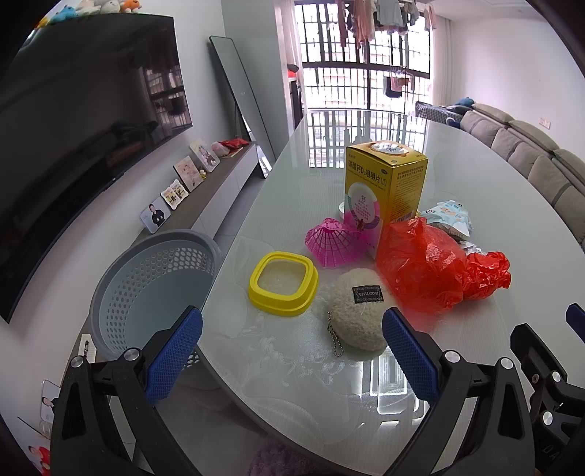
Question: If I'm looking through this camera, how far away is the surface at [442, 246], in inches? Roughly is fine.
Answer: Roughly 6 in.

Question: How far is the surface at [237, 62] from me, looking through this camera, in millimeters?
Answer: The depth is 1547 mm.

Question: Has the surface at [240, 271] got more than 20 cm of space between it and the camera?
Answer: Yes

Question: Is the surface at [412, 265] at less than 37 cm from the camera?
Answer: Yes

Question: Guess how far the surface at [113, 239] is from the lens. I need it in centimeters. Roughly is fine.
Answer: Roughly 79 cm.

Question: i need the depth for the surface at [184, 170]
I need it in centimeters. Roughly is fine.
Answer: 117 cm from the camera.

